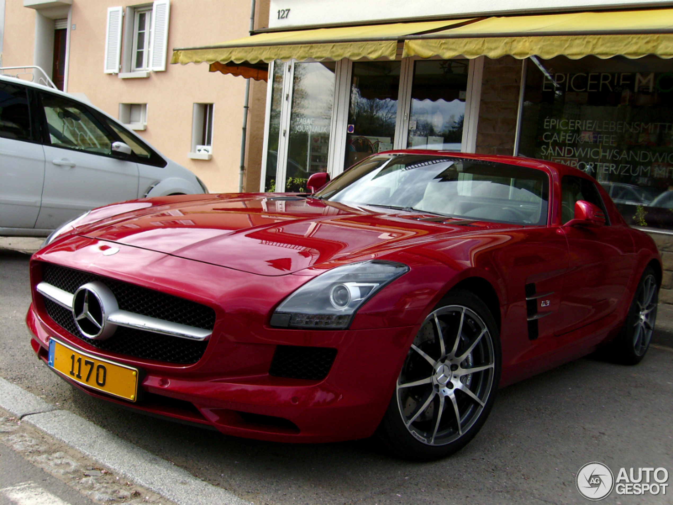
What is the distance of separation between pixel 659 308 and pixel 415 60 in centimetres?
482

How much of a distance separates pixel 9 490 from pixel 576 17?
23.5ft

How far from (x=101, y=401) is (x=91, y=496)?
465 mm

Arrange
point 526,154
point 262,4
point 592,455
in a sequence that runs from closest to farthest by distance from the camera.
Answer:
1. point 592,455
2. point 526,154
3. point 262,4

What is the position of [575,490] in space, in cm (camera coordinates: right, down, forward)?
(93, 93, 270)

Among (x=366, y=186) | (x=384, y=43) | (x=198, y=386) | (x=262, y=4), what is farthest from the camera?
(x=262, y=4)

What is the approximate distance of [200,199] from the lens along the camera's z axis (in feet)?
12.5

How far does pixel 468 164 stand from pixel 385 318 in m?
2.00

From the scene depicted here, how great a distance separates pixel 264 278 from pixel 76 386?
893mm

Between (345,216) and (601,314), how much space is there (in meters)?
1.78

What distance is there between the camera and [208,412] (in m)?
2.38

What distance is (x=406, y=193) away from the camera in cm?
404

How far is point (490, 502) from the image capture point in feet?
8.20

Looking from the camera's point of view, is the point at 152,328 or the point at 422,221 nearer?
the point at 152,328

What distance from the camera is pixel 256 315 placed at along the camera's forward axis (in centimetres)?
235

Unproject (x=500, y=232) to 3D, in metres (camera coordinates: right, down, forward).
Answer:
(0.78, -0.09, 3.27)

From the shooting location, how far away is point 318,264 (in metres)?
2.54

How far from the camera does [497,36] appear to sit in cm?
691

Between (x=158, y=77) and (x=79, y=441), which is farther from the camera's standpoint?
(x=158, y=77)

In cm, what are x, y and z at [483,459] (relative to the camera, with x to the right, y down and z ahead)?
(62, 87, 290)

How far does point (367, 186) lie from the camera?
13.9ft

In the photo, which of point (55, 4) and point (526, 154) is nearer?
point (526, 154)

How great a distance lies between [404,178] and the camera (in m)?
4.17
